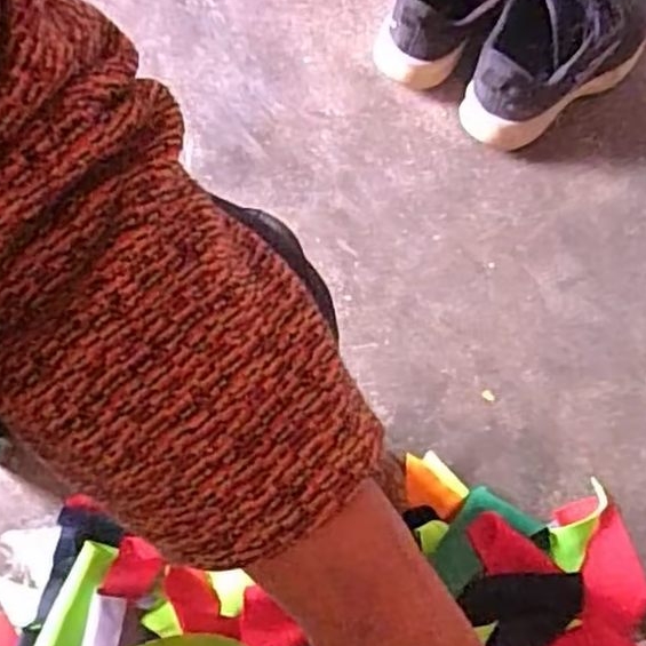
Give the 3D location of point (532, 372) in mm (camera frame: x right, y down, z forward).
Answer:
(200, 47, 766)

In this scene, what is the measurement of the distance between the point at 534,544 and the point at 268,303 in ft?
1.67

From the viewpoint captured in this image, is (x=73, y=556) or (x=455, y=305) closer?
(x=73, y=556)

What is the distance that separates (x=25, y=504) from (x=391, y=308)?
381mm

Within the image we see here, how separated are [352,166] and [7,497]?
0.46 meters

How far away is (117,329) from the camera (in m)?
0.24

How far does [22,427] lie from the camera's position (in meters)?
0.26

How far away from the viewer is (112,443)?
25.1cm

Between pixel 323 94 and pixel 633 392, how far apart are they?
43.3cm

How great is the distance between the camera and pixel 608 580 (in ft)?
2.29

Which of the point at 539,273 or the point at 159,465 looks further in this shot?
the point at 539,273

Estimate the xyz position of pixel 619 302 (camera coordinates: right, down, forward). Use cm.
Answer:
(29.2, -2.0, 79.0)

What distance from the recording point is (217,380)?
0.25m

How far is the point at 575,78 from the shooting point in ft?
2.53

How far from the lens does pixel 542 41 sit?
76.5cm

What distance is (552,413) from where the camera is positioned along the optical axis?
2.466 feet

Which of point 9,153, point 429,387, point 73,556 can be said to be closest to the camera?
point 9,153

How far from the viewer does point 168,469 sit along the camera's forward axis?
0.25m

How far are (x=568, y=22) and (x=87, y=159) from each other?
2.129ft

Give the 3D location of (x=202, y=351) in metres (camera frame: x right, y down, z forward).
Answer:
(-0.037, 0.009, 0.249)

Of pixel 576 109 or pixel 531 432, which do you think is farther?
pixel 576 109

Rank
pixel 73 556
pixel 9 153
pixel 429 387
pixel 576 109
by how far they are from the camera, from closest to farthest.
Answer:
pixel 9 153 < pixel 73 556 < pixel 429 387 < pixel 576 109

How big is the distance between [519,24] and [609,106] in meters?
0.15
